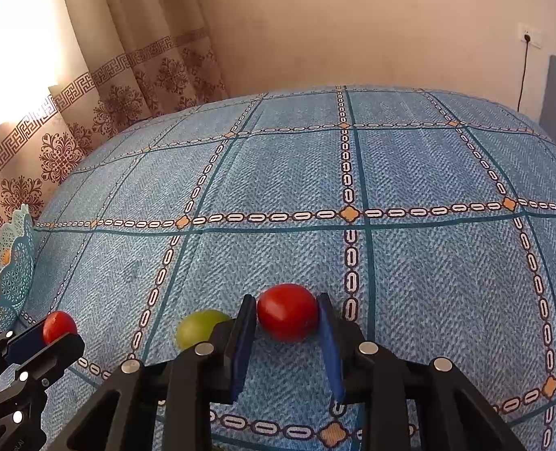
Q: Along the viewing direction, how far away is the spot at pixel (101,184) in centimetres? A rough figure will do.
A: About 27 cm from the camera.
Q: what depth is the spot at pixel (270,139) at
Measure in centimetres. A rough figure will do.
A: 25 cm from the camera.
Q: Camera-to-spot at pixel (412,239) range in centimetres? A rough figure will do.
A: Around 14 cm.
